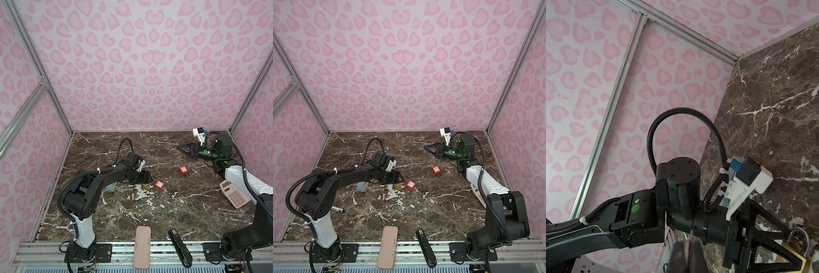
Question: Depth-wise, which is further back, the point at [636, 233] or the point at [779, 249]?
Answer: It would be the point at [636, 233].

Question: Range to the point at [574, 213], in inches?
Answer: 29.3 inches or so.

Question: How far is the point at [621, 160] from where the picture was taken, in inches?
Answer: Approximately 31.3 inches.

